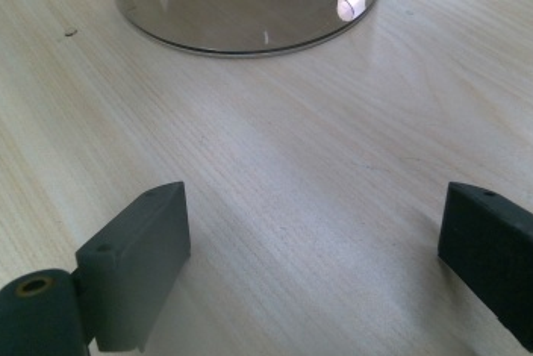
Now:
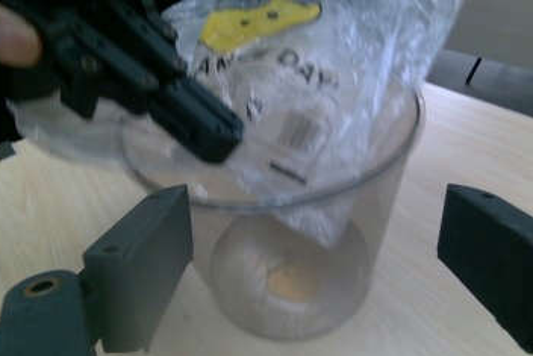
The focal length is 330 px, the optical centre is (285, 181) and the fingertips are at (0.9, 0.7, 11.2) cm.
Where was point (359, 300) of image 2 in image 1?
[359, 15]
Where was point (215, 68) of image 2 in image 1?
out of view
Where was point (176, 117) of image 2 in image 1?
out of view
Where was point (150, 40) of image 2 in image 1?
out of view
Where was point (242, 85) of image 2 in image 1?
out of view
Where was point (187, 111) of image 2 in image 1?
out of view
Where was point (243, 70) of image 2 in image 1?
out of view
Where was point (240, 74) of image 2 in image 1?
out of view
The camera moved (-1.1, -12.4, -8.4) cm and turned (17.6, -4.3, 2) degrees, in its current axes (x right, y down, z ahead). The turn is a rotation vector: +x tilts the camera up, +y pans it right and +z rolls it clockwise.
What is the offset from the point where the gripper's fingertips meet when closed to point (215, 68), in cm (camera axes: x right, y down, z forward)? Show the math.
Match in image 1: out of view, so can't triangulate
Estimated depth: about 19.2 cm
Right of the camera = (x - centre x) * depth / focal length = (215 - 285) * 19.2 / 330 = -4.1 cm
Down from the camera = (y - centre y) * depth / focal length = (68 - 181) * 19.2 / 330 = -6.6 cm
From the fingertips = (right, down, depth) - fingertips = (-4.1, -6.6, 19.2) - (0.9, 0.7, 11.2) = (-5.0, -7.3, 8.0) cm
Is that point where the fingertips would close? no
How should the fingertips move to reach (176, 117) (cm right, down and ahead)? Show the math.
Match in image 1: out of view, so can't triangulate
Estimated depth: about 14.6 cm
Right of the camera = (x - centre x) * depth / focal length = (176 - 285) * 14.6 / 330 = -4.8 cm
Down from the camera = (y - centre y) * depth / focal length = (117 - 181) * 14.6 / 330 = -2.8 cm
From the fingertips = (right, down, depth) - fingertips = (-4.8, -2.8, 14.6) - (0.9, 0.7, 11.2) = (-5.7, -3.5, 3.4) cm
Is that point where the fingertips would close? no
